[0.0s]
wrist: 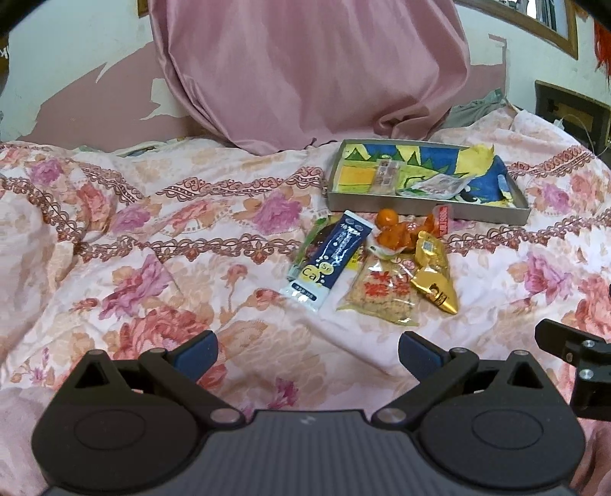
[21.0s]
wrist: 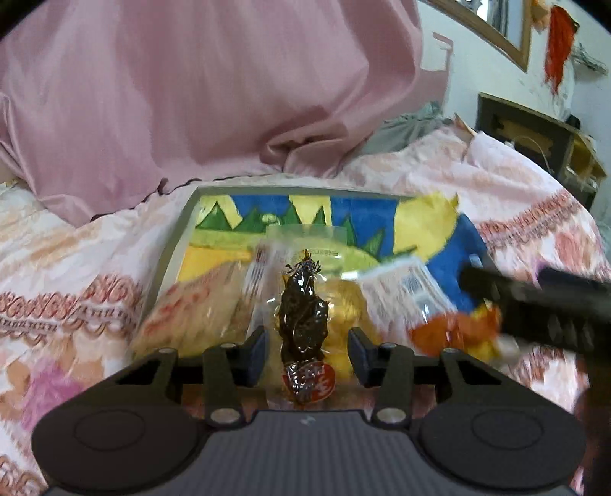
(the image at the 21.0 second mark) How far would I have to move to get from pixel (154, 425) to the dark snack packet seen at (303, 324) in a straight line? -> About 0.102 meters, straight-line.
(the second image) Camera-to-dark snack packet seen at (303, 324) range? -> It's 0.146 meters away.
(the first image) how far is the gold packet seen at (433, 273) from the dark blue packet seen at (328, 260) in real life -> It comes to 0.120 meters.
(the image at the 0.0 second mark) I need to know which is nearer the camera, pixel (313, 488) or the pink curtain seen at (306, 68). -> It's pixel (313, 488).
